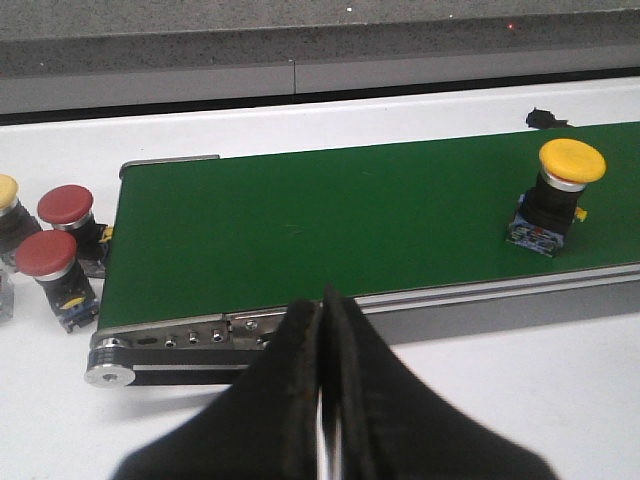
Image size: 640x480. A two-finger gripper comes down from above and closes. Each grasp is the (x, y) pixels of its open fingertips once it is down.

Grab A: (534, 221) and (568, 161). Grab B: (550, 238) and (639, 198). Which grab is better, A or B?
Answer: A

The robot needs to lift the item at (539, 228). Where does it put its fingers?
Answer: [[511, 173], [603, 210]]

